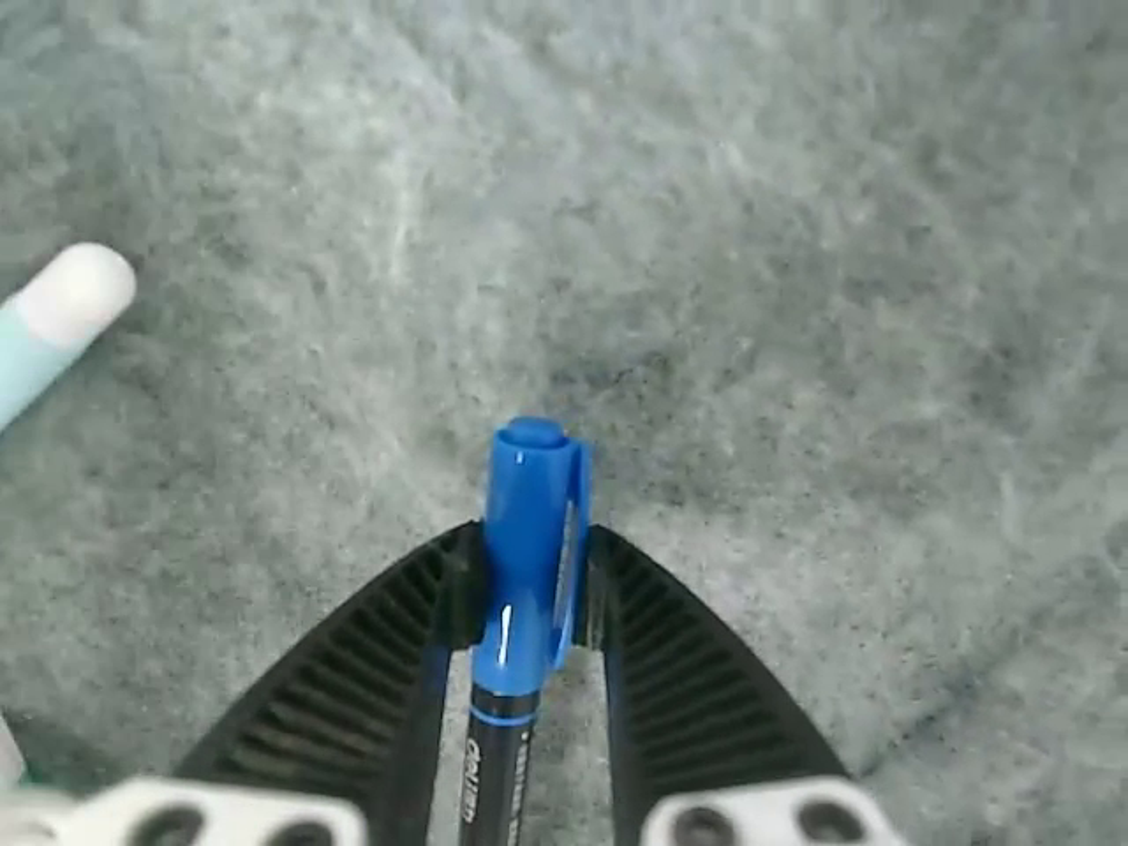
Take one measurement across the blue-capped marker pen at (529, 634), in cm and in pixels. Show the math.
Physical size ≈ 1.4 cm
Edges: (485, 630), (571, 638)
Size in pixels = √((571 − 485)² + (638 − 630)²) = 86 px
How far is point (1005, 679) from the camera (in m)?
0.143
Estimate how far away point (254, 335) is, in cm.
12.9
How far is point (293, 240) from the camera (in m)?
0.125
